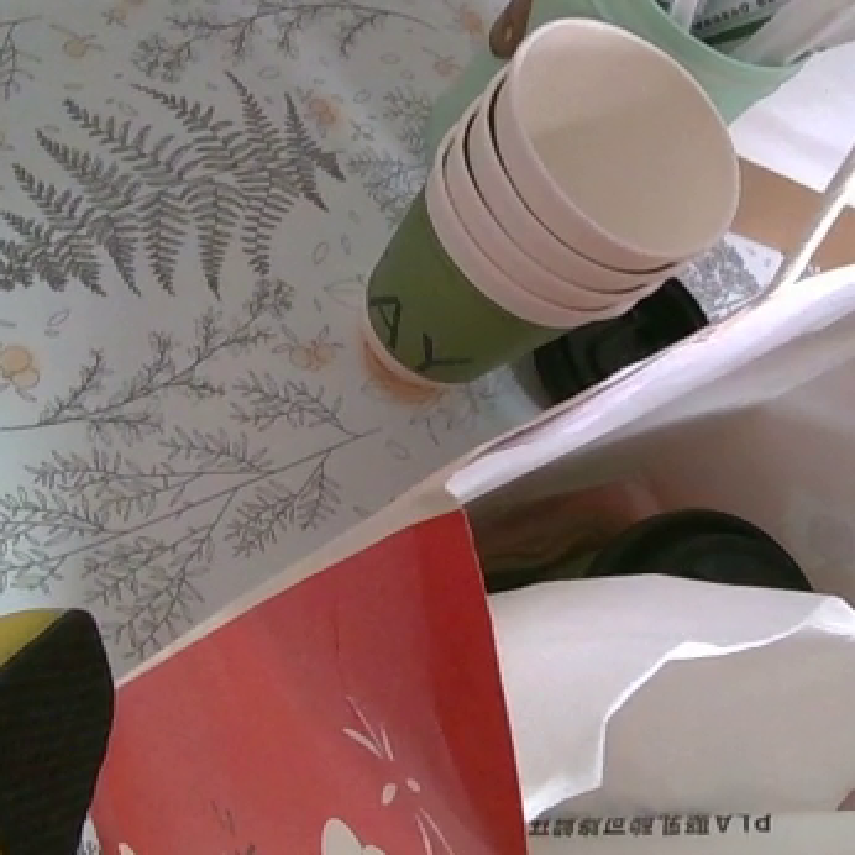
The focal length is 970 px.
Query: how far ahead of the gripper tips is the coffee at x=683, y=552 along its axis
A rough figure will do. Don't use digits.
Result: fifteen centimetres
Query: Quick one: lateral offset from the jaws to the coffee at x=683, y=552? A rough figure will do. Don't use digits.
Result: five centimetres right
